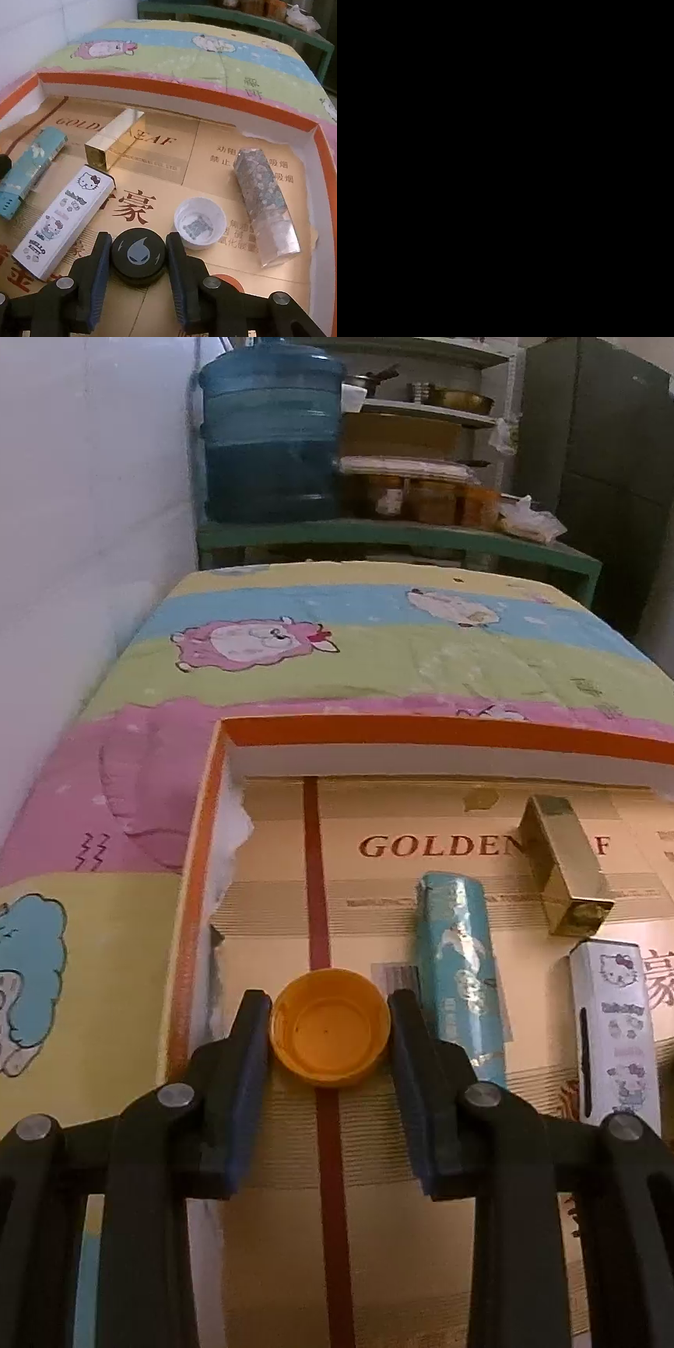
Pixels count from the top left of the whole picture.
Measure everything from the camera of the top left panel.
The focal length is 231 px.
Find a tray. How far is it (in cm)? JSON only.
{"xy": [182, 90], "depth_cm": 19.2}
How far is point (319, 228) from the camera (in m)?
0.124
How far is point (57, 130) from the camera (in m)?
0.172
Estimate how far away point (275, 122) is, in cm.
17.5
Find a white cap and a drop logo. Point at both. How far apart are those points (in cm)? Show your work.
White cap: pixel (200, 220), depth ≈ 12.8 cm
Drop logo: pixel (138, 254), depth ≈ 11.0 cm
Gap across the image ≈ 3.8 cm
Depth gap = 12.8 - 11.0 = 1.8 cm
Straight-line distance = √(gap across the image² + depth gap²) = √(3.8² + 1.8²) = 4.2 cm
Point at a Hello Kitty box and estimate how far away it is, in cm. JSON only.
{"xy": [67, 218], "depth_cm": 12.7}
